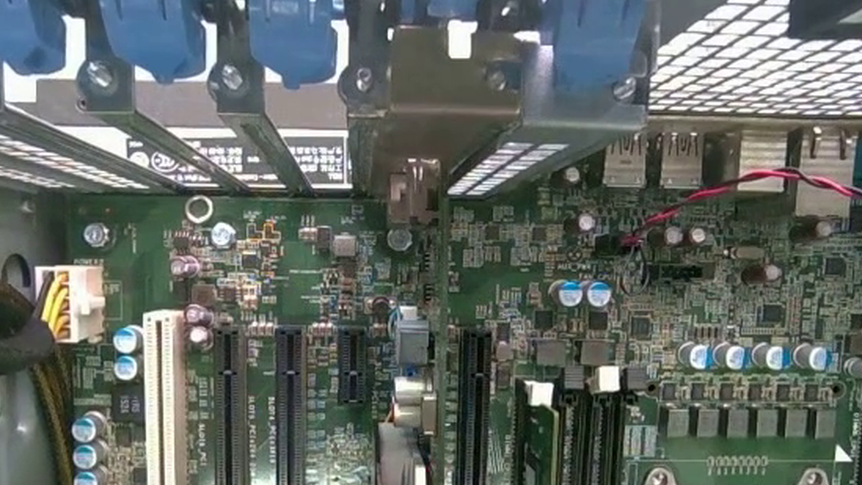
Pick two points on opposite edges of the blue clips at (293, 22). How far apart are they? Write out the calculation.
True span ≈ 1.1 cm
Edges: (248, 25), (331, 20)
Span in the image = √((331 − 248)² + (25 − 20)²) = 83 px
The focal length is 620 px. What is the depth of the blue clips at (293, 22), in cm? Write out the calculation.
Distance from the camera = focal length × true span ÷ span in the image = 620 × 1.1 ÷ 83 = 8.2 cm
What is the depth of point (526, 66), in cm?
9.5
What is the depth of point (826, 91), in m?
0.146
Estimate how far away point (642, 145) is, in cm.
18.8
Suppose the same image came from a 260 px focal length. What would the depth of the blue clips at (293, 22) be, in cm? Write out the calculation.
Distance from the camera = focal length × true span ÷ span in the image = 260 × 1.1 ÷ 83 = 3.4 cm
